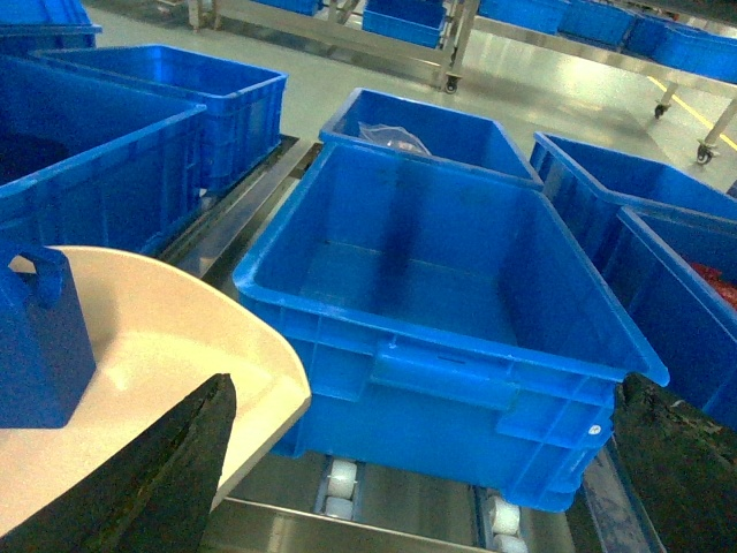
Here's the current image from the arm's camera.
Q1. Across, is the large open crate bigger than 0.5 meters? Reply YES or NO.
A1. NO

Q2. How much distance separates the camera from the large open crate? Reply in plain English.
A2. In camera coordinates, the large open crate has a depth of 0.646 meters.

Q3. What is the distance between the camera and the tray? Reply in plain English.
A3. In this image, the depth of the tray is roughly 0.279 meters.

Q4. How far off is the large open crate from the tray? Reply in plain English.
A4. In the real scene, the tray and the large open crate are separated by 0.422 meters, point to point.

